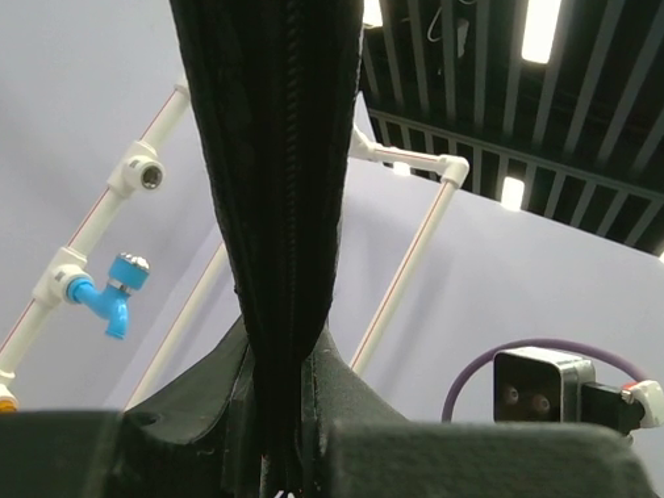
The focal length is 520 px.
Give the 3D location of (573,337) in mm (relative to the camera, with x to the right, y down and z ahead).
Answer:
(384, 140, 831)

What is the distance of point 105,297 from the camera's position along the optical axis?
51.2 cm

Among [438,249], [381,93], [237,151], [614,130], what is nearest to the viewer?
[237,151]

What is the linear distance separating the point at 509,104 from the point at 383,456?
275.4cm

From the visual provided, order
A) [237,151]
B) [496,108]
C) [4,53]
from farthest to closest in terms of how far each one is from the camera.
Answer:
[496,108] > [4,53] > [237,151]

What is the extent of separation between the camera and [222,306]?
103.2cm

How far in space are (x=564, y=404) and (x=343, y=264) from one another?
76.5 cm

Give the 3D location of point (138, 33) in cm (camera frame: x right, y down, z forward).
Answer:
(-30.6, -34.2, 80.6)

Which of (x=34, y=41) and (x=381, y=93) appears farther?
(x=381, y=93)

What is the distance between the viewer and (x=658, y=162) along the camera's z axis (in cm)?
246.6

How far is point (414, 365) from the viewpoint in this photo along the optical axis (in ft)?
2.90

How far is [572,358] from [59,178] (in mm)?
771

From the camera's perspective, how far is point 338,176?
0.09 m

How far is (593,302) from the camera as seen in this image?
84.1cm

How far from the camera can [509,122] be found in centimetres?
267.5

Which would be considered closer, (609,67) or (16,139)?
(16,139)

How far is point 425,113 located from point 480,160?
42.6 cm

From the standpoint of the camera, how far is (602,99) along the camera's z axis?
7.598 ft

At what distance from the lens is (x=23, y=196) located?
2.401 ft

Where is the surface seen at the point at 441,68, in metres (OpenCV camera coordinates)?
(0.545, -0.902, 2.638)

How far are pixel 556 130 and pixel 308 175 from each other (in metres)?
2.82

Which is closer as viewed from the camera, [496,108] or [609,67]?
[609,67]

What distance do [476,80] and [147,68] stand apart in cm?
200.2
